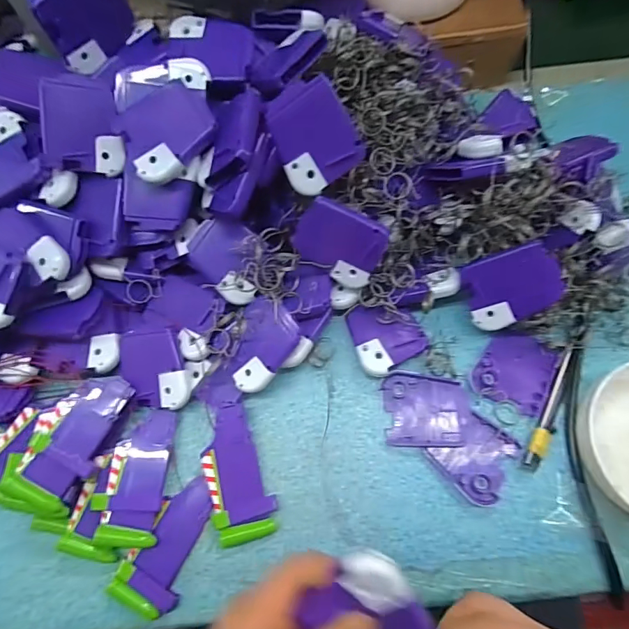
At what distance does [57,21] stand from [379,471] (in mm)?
376

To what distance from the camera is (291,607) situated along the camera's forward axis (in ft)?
0.63

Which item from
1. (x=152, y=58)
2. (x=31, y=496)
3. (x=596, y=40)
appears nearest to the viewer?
(x=31, y=496)

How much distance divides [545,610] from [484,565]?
0.999 feet

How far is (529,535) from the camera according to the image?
0.911 feet

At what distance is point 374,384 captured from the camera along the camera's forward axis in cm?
31.7

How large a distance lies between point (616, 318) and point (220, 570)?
1.120 ft

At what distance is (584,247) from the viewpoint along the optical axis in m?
0.29

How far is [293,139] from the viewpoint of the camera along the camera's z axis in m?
0.27

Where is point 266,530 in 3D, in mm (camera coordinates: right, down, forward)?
(-33, 149, 285)

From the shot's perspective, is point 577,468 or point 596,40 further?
point 596,40

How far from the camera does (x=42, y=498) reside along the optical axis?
0.27 m

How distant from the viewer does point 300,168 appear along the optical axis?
0.27m

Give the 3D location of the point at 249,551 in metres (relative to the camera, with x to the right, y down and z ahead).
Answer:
(-0.045, 0.163, 0.285)

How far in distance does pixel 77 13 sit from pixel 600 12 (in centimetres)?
55.4

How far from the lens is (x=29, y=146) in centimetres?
28.7

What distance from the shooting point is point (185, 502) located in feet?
0.95

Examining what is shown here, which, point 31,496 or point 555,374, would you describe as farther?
point 555,374

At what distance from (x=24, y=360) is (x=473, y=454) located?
33.5cm

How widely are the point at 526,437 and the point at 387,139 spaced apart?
0.774 ft

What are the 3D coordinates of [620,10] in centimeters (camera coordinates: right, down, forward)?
(35.3, -35.1, 47.9)

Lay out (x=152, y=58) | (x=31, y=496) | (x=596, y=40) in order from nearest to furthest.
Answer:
(x=31, y=496)
(x=152, y=58)
(x=596, y=40)

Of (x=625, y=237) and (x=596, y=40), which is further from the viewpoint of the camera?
(x=596, y=40)
